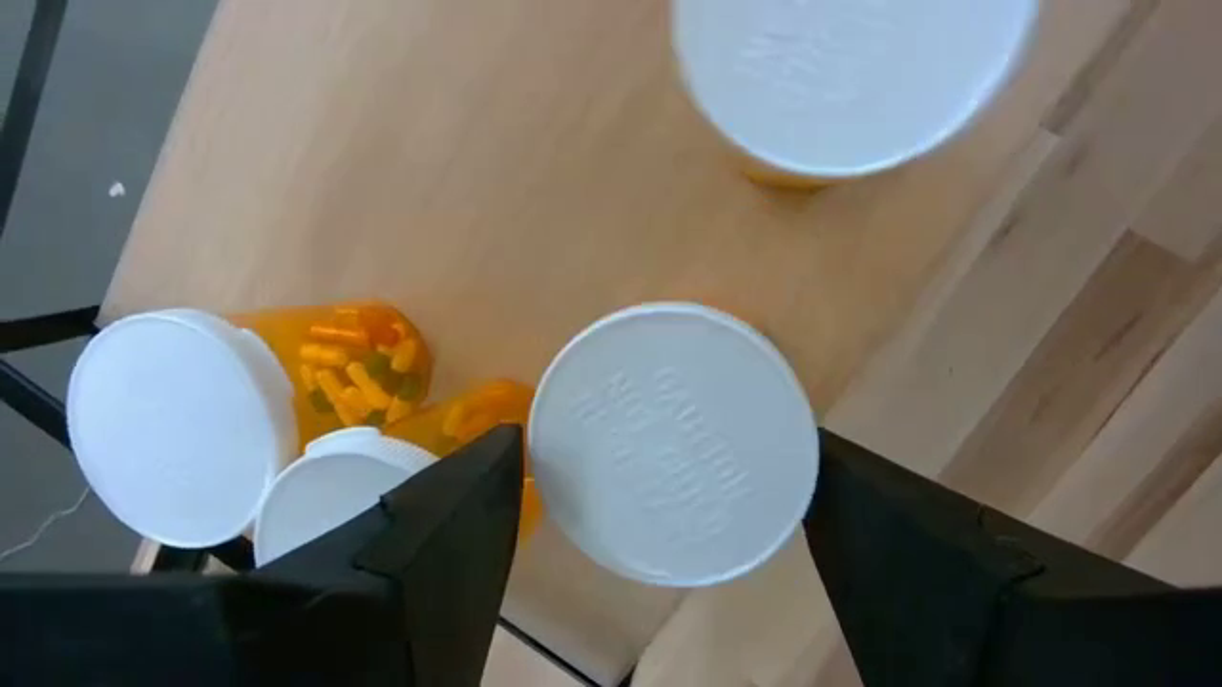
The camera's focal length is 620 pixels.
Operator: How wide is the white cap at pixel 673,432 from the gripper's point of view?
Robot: roughly 4.2 centimetres
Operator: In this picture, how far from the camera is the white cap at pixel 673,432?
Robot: roughly 8.9 centimetres
